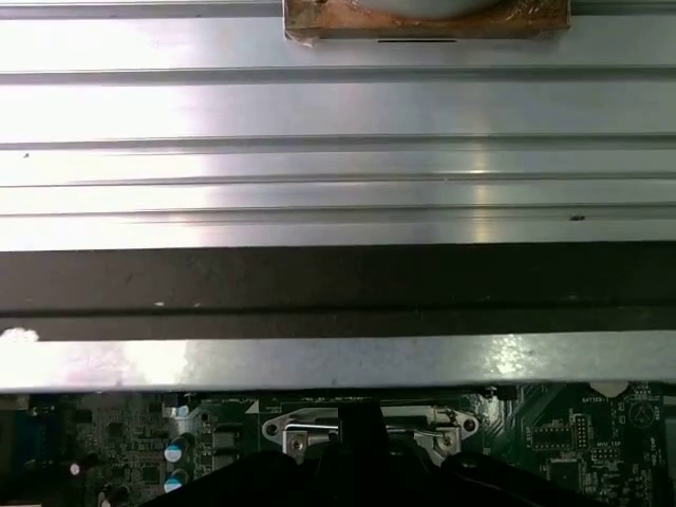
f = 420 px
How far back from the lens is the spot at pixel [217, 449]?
Approximately 19.6 centimeters.

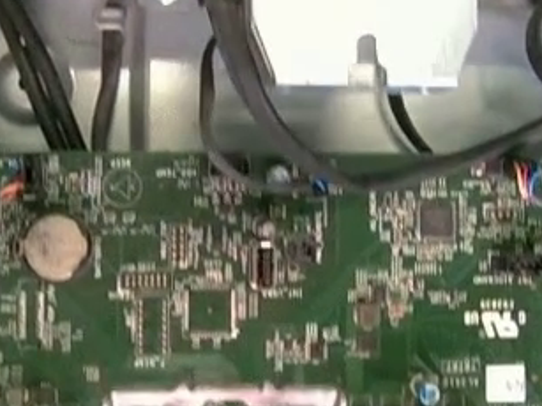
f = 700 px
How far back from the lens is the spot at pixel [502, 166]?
Approximately 23.6 centimeters.

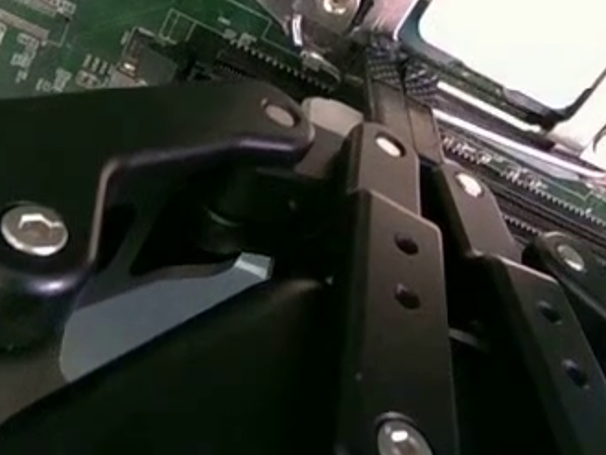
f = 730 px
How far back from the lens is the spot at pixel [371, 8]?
Approximately 14.0 centimeters.

